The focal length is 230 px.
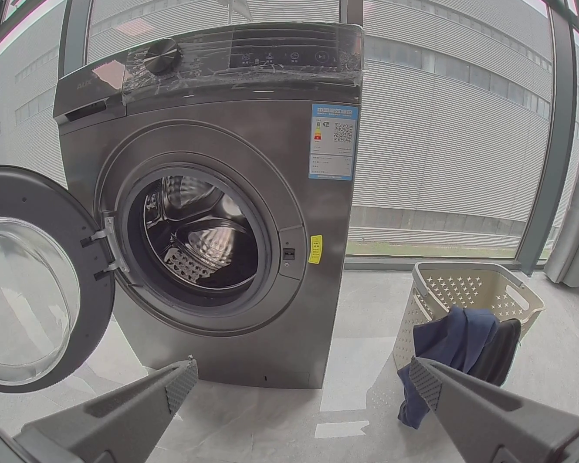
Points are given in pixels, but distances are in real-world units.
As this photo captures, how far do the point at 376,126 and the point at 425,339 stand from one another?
3.158ft

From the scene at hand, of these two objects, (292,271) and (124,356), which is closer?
(292,271)

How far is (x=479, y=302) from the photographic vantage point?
2.038ft

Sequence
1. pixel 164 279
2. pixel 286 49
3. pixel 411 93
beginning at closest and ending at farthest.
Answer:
pixel 286 49, pixel 164 279, pixel 411 93

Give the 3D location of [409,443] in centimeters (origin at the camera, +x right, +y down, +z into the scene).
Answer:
(31.3, 55.1, 39.4)

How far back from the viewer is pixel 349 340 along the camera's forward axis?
0.76 m

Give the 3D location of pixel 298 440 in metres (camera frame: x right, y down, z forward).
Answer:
(0.018, 0.531, 0.437)

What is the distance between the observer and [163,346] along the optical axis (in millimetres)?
533

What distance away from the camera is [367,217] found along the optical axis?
3.907 feet

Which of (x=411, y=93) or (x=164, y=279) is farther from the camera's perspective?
(x=411, y=93)

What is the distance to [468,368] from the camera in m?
0.36

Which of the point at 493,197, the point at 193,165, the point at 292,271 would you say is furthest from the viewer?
the point at 493,197

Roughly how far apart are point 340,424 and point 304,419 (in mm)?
98

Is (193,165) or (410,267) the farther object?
(410,267)

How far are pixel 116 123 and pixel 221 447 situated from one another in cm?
74.5

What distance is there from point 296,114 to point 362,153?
0.86m

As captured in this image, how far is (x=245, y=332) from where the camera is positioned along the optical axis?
0.48 metres

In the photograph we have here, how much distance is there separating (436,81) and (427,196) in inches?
24.15

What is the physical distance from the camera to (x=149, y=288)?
45.5cm

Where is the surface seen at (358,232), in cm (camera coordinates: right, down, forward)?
(38.3, 0.2, 122.3)

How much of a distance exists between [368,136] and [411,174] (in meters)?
0.31

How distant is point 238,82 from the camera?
0.29m

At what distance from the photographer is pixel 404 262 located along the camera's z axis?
1.20m
